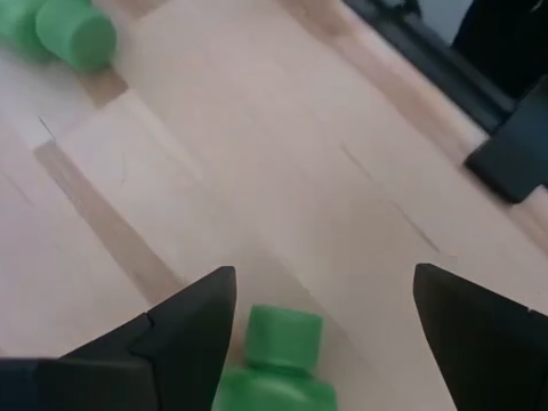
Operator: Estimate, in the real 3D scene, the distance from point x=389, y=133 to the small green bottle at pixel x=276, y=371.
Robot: approximately 10.1 centimetres
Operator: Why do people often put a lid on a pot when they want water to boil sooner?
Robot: The lid keeps heat and steam from escaping, so the water warms up faster.
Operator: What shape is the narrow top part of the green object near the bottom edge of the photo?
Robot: It looks like a short, stubby cylinder.
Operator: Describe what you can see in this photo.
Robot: A pale wooden surface fills most of the view, with green objects at the bottom and in the upper left corner. Two dark gripper fingers reach in from the bottom edge, and there are some black parts at the upper right. The picture is somewhat blurry.
